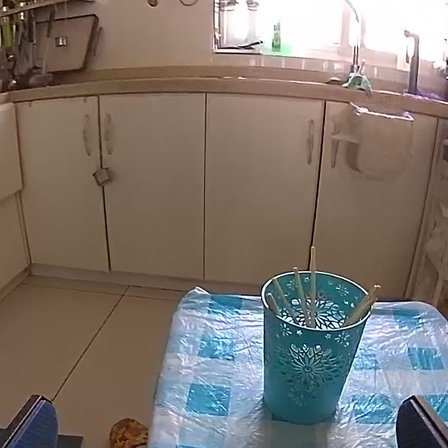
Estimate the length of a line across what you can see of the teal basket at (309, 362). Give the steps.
Real size ≈ 10.6 cm
Edge pixels: (264, 348), (357, 348)
Size in the image = 357 - 264 = 93 px
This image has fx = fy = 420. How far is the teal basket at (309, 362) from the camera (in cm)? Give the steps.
Depth = focal length * real size / size in the image = 420 * 10.6 / 93 = 47.9 cm
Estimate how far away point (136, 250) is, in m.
1.531
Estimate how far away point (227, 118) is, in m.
1.254
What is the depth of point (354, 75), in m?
1.185
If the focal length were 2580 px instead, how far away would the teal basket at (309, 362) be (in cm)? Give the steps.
Depth = focal length * real size / size in the image = 2580 * 10.6 / 93 = 294.1 cm
